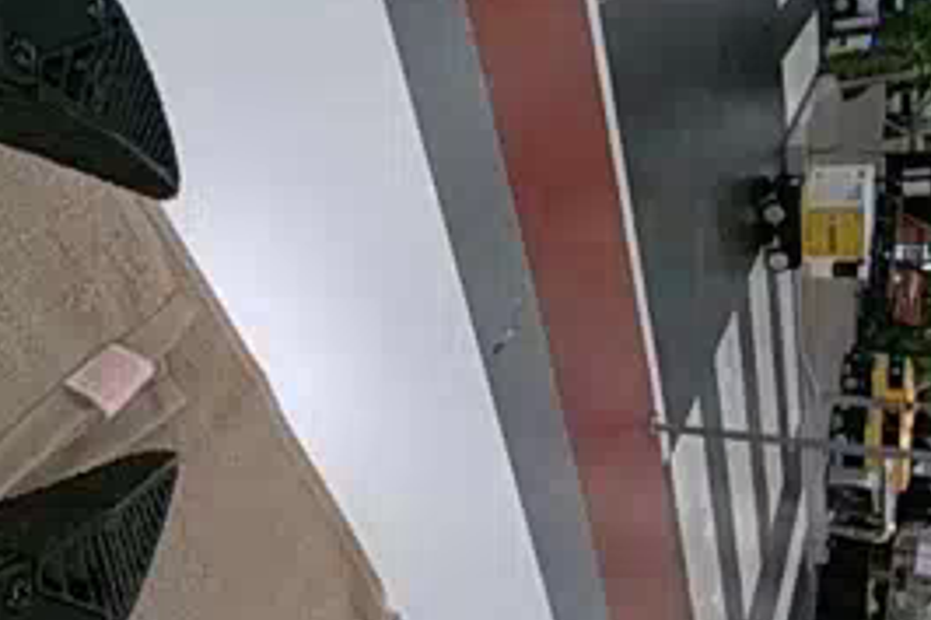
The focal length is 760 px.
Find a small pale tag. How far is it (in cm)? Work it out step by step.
Location: (110, 380)
Edges: (88, 397), (135, 350)
Apparent size = √((135 - 88)² + (397 - 350)²) = 66 px
Actual size ≈ 2.7 cm
Distance from the camera = focal length × actual size / apparent size = 760 × 2.7 / 66 = 31.1 cm
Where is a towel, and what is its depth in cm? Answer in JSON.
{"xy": [253, 516], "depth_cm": 38.9}
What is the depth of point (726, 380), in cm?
456.1
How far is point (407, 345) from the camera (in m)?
0.51
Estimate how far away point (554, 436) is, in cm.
270.5
